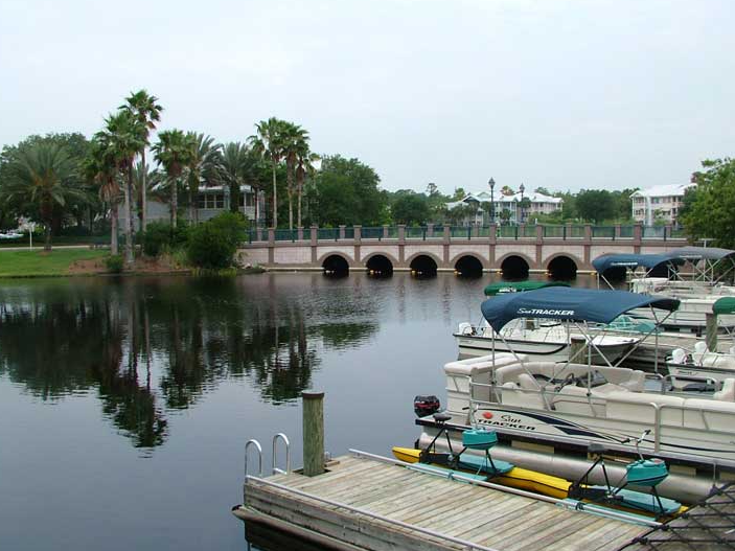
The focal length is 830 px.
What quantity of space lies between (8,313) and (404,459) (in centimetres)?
4171

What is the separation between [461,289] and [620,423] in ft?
167

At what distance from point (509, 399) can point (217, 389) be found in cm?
1359

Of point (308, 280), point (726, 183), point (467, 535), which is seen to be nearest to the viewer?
point (467, 535)

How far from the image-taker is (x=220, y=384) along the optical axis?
1195 inches

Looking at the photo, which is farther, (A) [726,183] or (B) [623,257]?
(A) [726,183]

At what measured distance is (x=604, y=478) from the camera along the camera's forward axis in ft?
54.0

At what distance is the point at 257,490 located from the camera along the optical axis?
51.5 ft

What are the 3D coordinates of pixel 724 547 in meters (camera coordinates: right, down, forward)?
(3.85, 2.93, 8.95)

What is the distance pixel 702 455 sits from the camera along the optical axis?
16034mm

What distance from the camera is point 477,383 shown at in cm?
1962

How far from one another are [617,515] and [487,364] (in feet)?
24.8

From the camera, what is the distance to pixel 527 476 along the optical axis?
16.6m

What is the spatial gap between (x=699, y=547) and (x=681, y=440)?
7.71 meters

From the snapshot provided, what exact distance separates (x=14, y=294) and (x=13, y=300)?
5.08 m

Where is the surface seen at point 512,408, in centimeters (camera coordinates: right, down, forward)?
(325, 297, 1859)

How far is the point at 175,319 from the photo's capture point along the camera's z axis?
159ft

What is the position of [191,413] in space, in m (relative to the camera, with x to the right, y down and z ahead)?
(-5.50, 4.32, 26.05)

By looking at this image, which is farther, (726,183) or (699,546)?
(726,183)

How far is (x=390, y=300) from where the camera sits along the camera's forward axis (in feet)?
194

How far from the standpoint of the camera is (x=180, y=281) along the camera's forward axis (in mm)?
74739

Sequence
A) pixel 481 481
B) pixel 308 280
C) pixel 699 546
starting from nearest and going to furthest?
pixel 699 546, pixel 481 481, pixel 308 280

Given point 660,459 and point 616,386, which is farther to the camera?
point 616,386
